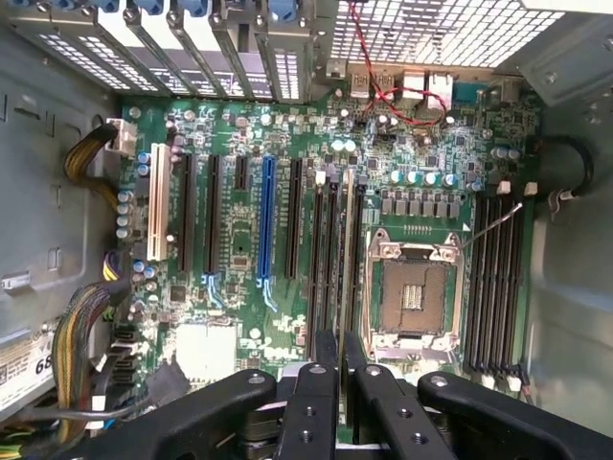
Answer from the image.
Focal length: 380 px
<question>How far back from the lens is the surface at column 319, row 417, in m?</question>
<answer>0.084 metres</answer>
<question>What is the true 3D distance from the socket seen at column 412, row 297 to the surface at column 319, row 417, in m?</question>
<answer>0.223 metres</answer>
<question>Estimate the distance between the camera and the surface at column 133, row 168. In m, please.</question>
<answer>0.284 metres</answer>
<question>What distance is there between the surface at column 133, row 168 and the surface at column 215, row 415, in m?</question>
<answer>0.243 metres</answer>
